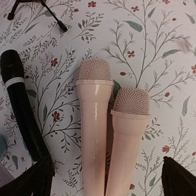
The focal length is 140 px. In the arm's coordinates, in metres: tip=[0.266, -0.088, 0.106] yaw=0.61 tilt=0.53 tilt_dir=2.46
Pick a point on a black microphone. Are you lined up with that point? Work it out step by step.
Black microphone: at (19, 106)
Spot straight below the gripper: (115, 143)
Error right in the picture: about -0.154 m
Error up in the picture: about 0.042 m
Picture right, in the arm's axes = (cos(yaw), sin(yaw)) = (cos(0.61), sin(0.61)) = (0.820, 0.573)
Picture up, in the arm's axes = (-sin(yaw), cos(yaw)) = (-0.573, 0.820)
Move = error right * picture right + error up * picture up = -0.154 * (0.820, 0.573) + 0.042 * (-0.573, 0.820) = (-0.150, -0.054) m
New position = tip + move = (0.266, -0.088) + (-0.150, -0.054) = (0.116, -0.142) m
Length of the move = sqrt((-0.150)^2 + (-0.054)^2) = 0.159 m
Lined up (within 0.02 m)? 0.159 >= 0.02, so no
